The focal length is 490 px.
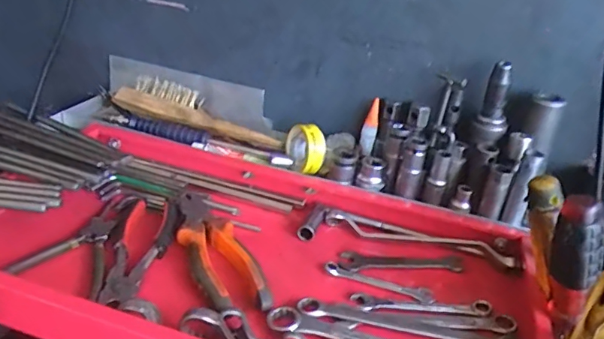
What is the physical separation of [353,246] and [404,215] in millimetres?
68

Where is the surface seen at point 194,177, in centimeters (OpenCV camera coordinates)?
(-11.9, 0.9, 54.9)

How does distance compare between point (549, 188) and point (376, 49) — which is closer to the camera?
point (549, 188)

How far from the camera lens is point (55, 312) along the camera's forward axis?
330 mm

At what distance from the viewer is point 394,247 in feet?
1.612

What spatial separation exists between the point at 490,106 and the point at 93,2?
1.533 ft

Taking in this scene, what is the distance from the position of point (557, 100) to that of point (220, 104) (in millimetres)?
373

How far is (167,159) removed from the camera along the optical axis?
0.556m

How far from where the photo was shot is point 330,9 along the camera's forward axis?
1.780ft

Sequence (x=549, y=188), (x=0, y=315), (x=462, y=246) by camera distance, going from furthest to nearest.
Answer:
(x=462, y=246) → (x=549, y=188) → (x=0, y=315)

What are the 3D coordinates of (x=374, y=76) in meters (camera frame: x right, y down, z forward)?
(0.081, -0.104, 0.552)

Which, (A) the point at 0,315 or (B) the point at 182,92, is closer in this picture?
(A) the point at 0,315

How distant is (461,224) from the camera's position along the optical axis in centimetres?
50.0

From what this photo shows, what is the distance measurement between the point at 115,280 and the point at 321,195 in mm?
224

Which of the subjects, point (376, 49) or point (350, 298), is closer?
point (350, 298)

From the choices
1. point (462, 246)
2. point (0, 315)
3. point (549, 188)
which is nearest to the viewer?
point (0, 315)

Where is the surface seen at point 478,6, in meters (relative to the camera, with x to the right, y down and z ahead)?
(0.177, -0.165, 0.498)

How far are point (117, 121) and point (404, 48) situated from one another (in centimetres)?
34.0

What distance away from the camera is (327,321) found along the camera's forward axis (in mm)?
387

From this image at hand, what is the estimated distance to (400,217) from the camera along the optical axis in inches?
20.18

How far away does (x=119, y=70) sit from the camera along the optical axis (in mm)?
621

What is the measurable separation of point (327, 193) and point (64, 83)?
485 millimetres

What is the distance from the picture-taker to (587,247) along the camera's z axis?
0.341 m
